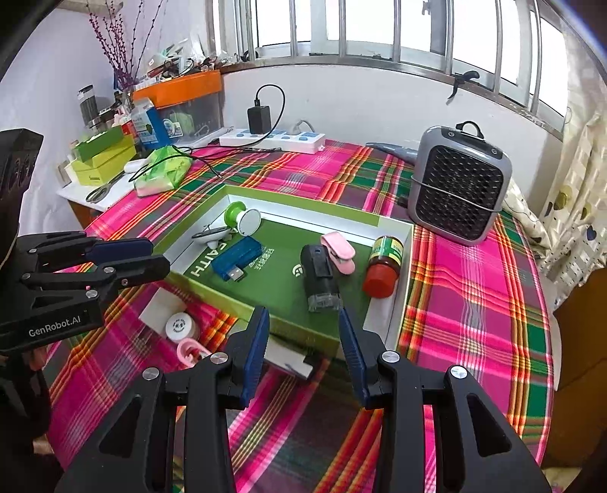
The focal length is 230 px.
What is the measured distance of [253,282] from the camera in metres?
0.22

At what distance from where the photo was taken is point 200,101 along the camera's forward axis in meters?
0.53

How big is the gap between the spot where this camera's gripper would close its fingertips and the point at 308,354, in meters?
0.05

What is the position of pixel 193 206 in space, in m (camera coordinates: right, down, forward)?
(-0.163, -0.073, 0.319)

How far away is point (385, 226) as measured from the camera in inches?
9.29

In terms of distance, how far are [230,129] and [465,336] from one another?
0.81 meters

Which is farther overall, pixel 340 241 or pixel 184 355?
pixel 340 241

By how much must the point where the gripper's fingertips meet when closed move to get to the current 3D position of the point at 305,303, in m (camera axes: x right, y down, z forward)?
(0.002, 0.006, 0.073)

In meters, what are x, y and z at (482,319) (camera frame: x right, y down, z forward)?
(0.182, 0.065, 0.176)

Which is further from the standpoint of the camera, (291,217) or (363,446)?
(291,217)

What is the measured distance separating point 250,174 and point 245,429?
361mm

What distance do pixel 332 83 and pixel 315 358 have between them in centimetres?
62.9

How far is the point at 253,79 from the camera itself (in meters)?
0.55

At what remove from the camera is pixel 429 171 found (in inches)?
8.61

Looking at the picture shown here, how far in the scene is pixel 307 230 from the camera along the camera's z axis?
269mm

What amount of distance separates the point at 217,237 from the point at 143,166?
1.408ft

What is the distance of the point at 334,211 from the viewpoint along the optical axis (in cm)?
25.1

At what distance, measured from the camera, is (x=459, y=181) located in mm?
201

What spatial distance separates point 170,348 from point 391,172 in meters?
0.42

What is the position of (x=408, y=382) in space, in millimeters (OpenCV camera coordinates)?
(34, 41, 61)

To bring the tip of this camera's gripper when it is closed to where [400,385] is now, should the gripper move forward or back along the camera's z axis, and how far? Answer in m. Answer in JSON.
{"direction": "back", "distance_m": 0.068}

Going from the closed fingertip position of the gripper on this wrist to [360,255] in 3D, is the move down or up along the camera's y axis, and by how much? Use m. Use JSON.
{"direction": "up", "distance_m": 0.036}

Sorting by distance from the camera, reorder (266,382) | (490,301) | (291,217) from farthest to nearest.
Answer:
(291,217), (490,301), (266,382)

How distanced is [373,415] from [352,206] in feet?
0.83

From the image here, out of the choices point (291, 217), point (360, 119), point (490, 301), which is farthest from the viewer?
point (360, 119)

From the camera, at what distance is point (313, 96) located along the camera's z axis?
1.761ft
